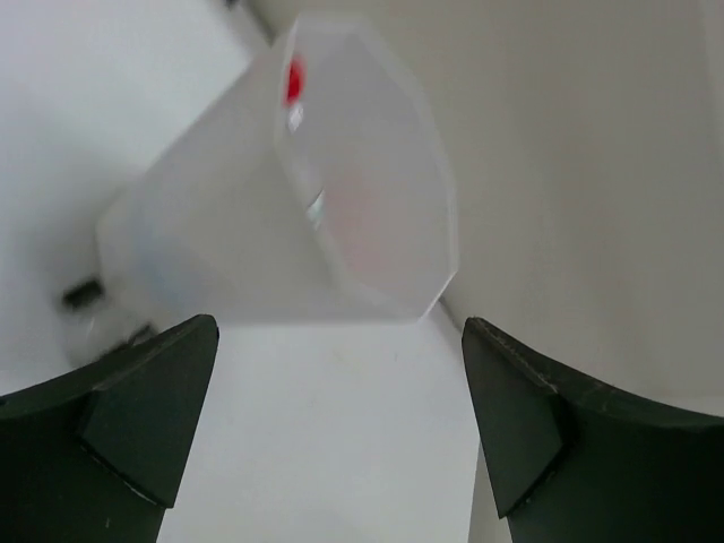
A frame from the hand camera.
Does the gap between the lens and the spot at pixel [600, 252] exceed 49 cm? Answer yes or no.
yes
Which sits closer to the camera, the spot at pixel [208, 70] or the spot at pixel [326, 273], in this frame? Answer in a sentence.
Comparing how far the spot at pixel [208, 70] and the spot at pixel [326, 273] are from the camera, the nearer is the spot at pixel [326, 273].
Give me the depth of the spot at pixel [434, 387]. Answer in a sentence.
Along the camera's viewing axis, the spot at pixel [434, 387] is 90.0 cm out.
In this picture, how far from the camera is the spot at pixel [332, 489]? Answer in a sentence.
Relative to the camera, the spot at pixel [332, 489] sits at a depth of 61.2 cm.
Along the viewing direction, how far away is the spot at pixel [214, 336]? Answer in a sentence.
The distance between the lens and the spot at pixel [214, 336] is 15.1 cm.
